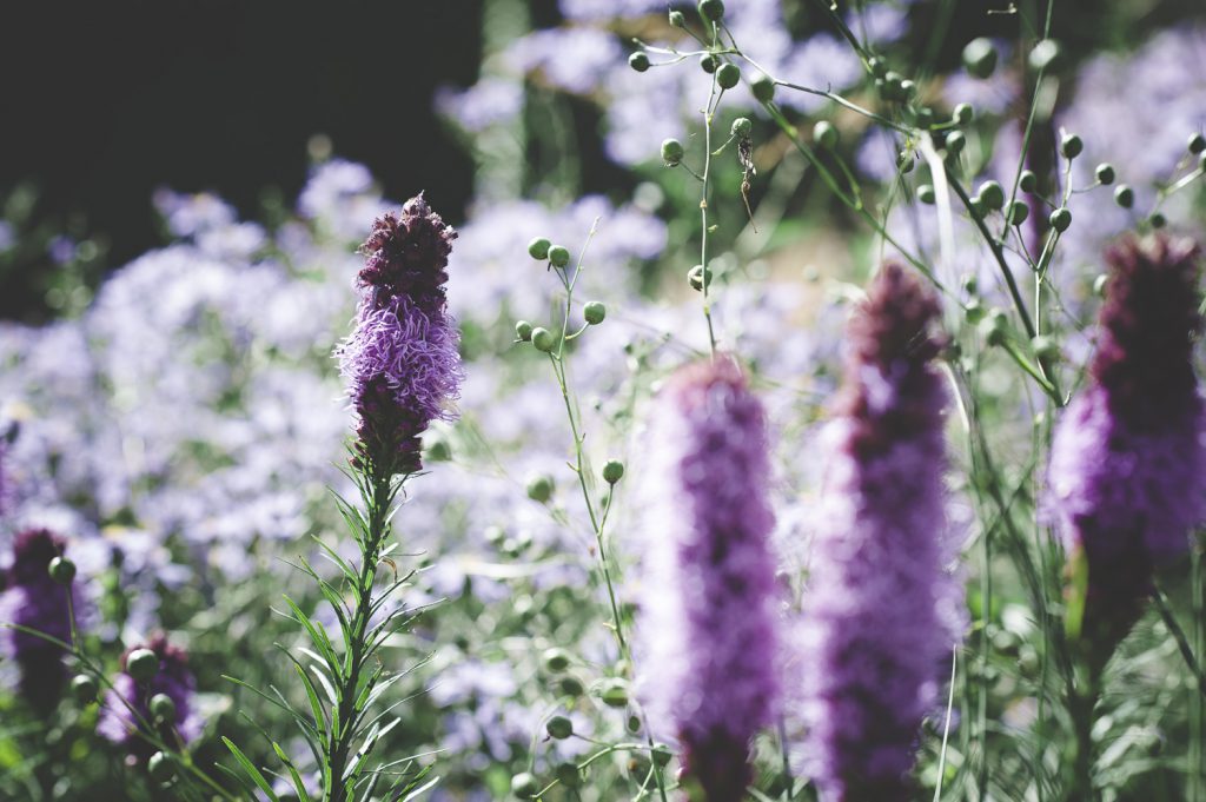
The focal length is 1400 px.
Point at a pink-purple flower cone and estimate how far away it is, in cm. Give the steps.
Pixel: (402, 338)
Endpoints: (392, 472), (413, 198)
Size in pixels = sqrt((413 - 392)**2 + (472 - 198)**2) = 275 px
True size ~ 13.0 cm
Depth = focal length * true size / size in pixels = 1400 * 13.0 / 275 = 66.2 cm
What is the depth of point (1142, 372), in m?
0.54
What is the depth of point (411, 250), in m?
0.65
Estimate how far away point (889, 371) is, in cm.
49.1
